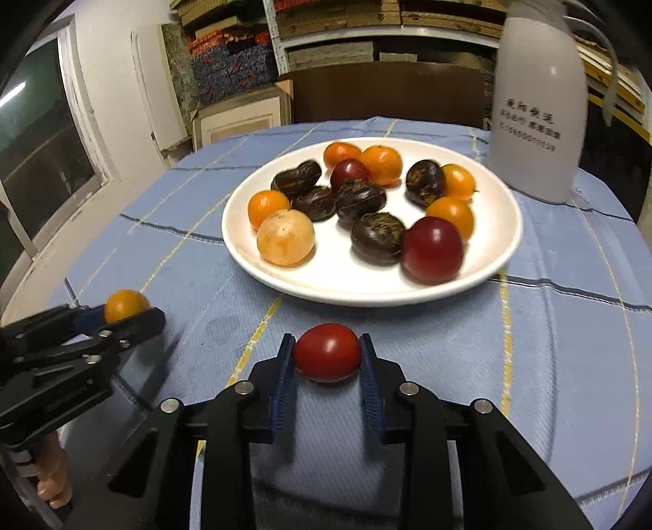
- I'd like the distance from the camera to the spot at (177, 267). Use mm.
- I'd estimate 219mm.
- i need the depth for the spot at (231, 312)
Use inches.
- Looks like 6.8in.
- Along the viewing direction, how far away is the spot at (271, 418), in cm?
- The depth is 6.7cm.
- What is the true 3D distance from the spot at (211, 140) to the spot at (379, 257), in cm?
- 137.8cm
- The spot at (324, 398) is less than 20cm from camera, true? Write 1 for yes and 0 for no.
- 1
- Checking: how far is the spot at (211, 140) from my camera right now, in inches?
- Close to 44.0in.
